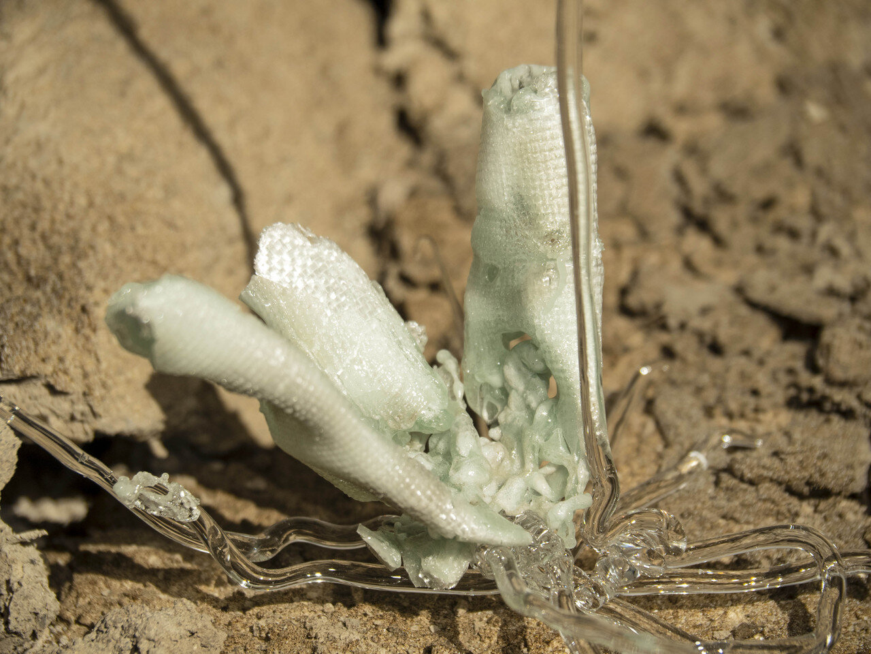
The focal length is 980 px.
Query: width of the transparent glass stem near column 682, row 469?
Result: ~0.004 m
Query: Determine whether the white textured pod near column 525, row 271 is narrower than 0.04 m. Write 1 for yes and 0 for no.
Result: 1
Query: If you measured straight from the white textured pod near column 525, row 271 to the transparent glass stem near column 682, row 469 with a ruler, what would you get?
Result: ~0.053 m
